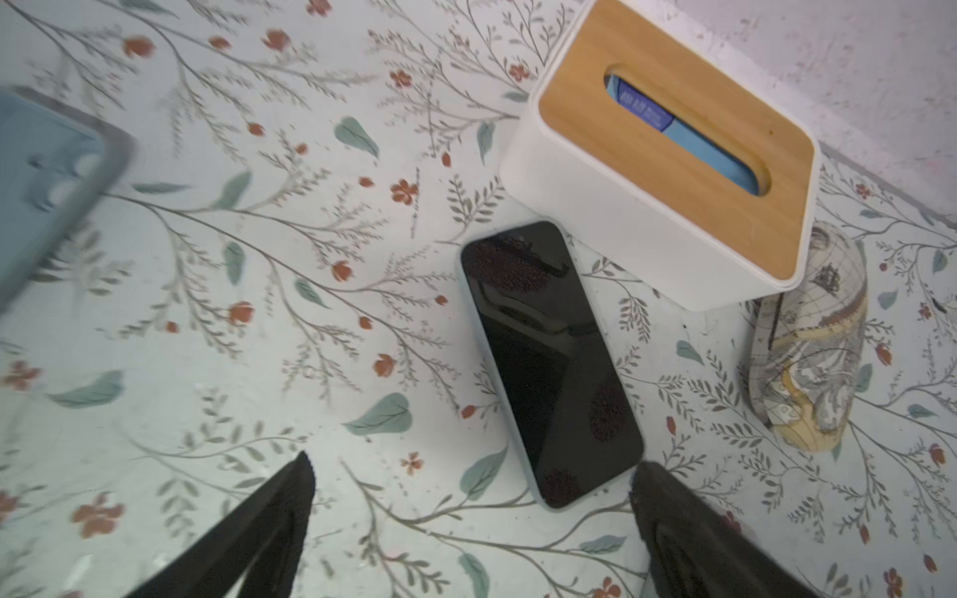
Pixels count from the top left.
Q1. How should I move — left/right, up/down — so the gripper aims at the tissue box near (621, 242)?
A1. 9.4 cm right, 1.8 cm up.

Q2. Give the distance from the end effector fingertips to the cased phone.
A2. About 11.3 cm.

Q3. What distance separates the tissue box from the camera?
A3. About 21.8 cm.

